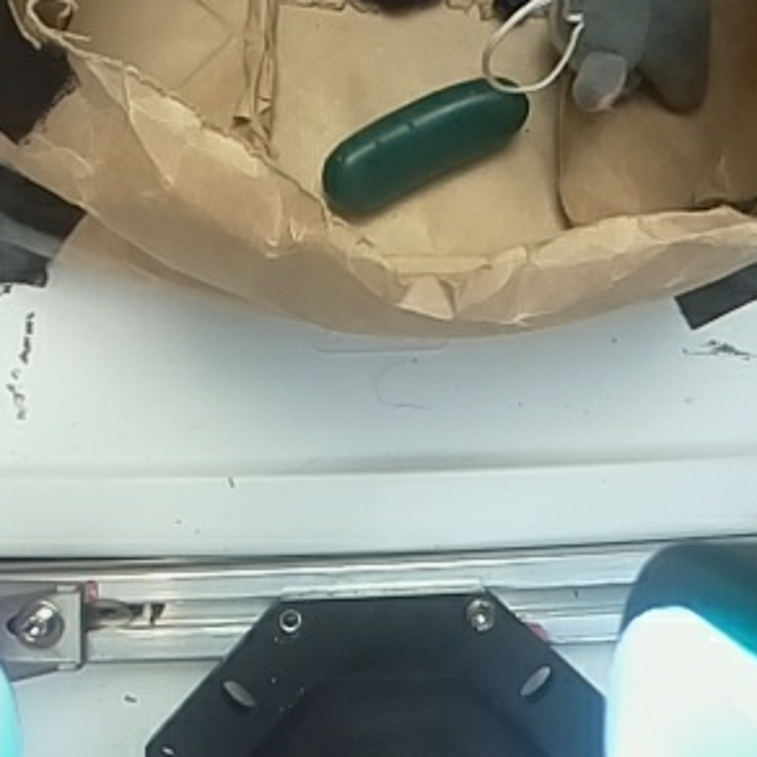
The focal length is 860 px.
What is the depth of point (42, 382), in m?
0.292
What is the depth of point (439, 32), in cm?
29.8
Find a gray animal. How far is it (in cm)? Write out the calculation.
Pixel: (641, 1)
Opposite edges: (569, 7), (709, 11)
Span in pixels = sqrt((709 - 569)**2 + (11 - 7)**2) = 140 px
Actual span ~ 4.6 cm
Depth = focal length * actual span / span in pixels = 860 * 4.6 / 140 = 28.3 cm
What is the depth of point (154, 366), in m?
0.291
